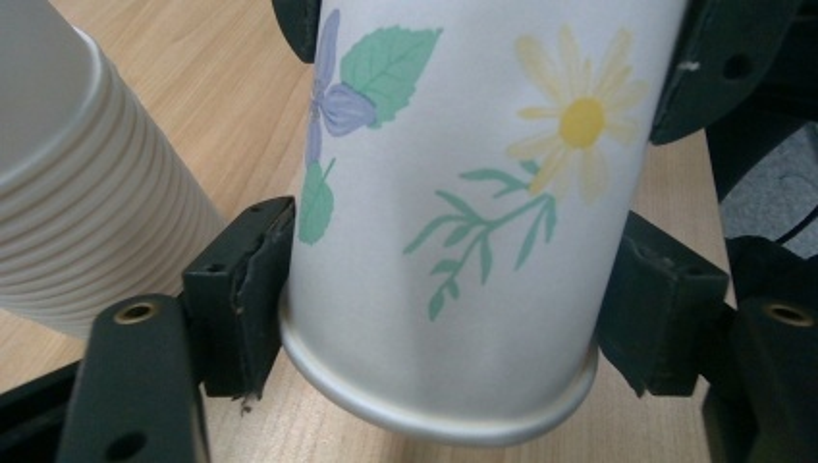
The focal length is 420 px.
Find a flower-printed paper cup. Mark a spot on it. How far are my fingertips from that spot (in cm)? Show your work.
Where the fingertips would meet: pixel (446, 239), depth ≈ 11.2 cm
Flower-printed paper cup: pixel (485, 103), depth ≈ 4.7 cm
Forward = object depth - fingertip depth = 4.7 - 11.2 = -6.5 cm
Right of the fingertips ≈ -0.1 cm
Down from the fingertips ≈ -1.6 cm
Total distance = √(forward² + right² + down²) = √((-6.5)² + (-0.1)² + (-1.6)²) = 6.7 cm
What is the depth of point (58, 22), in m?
0.10
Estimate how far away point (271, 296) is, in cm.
7.5
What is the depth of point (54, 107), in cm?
9.6
